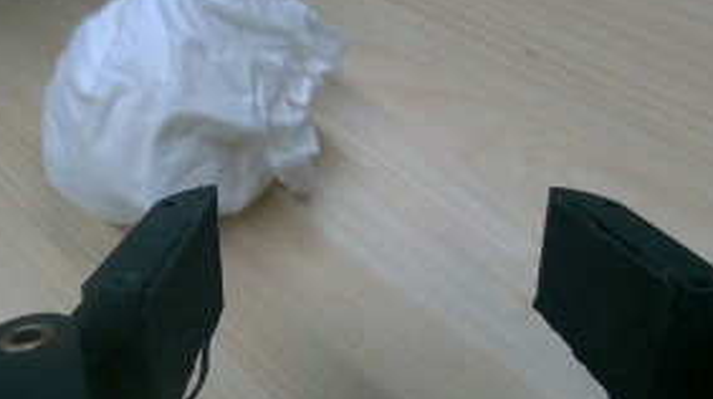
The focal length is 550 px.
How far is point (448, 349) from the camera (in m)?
0.15
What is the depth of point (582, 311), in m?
0.08
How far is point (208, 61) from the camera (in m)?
0.14
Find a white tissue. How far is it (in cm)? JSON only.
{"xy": [198, 64], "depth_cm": 13.7}
